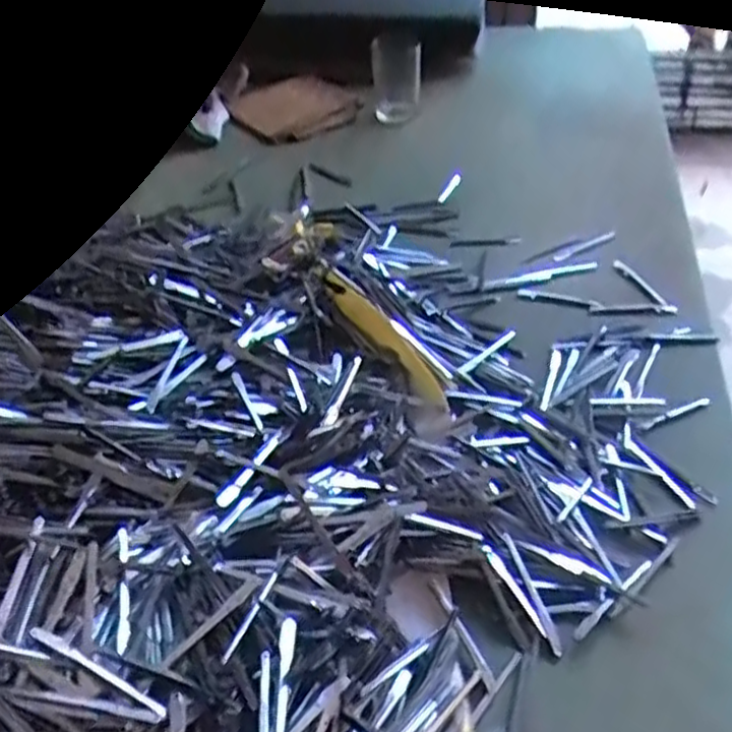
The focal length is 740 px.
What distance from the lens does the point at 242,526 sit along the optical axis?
1.254 ft

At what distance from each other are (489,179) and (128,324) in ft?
2.030

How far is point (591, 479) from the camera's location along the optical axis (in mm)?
470

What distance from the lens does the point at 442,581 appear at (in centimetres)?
41.7

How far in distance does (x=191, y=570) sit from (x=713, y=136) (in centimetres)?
245.2

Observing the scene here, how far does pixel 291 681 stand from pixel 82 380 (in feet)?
0.758

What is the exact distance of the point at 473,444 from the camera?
49.4 centimetres

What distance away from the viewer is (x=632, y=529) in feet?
1.448

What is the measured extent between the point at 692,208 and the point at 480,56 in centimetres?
154.6

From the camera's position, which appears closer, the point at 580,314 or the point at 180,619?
the point at 180,619

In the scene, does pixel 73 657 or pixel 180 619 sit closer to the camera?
pixel 73 657

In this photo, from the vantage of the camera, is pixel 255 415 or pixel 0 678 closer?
pixel 0 678

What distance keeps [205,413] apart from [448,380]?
0.179 m

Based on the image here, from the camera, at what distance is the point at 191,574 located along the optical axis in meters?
0.349

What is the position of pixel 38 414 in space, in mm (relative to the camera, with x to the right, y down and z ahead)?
(-183, 27, 412)

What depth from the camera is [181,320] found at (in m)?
0.524

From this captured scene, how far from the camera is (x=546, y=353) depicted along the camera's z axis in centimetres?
57.4

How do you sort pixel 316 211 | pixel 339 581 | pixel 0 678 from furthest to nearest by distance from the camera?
1. pixel 316 211
2. pixel 339 581
3. pixel 0 678

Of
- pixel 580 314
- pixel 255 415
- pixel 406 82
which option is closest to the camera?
pixel 255 415

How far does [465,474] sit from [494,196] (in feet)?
2.007

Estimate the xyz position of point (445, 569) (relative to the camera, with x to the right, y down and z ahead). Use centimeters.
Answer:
(4.6, 11.7, 42.2)

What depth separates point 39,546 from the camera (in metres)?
0.334

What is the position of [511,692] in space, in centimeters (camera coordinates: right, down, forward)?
(7.5, 16.8, 37.7)
